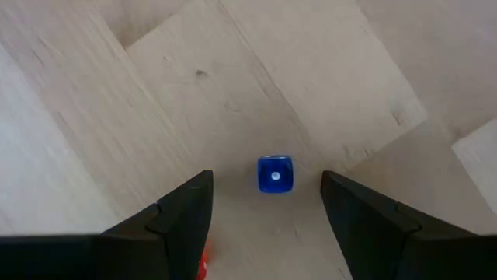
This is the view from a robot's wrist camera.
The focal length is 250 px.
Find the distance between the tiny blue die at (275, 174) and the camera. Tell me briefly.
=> The camera is 10.0 cm from the tiny blue die at (275, 174).
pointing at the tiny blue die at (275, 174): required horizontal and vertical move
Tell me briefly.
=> About 0.0 cm to the right and 0.7 cm up.
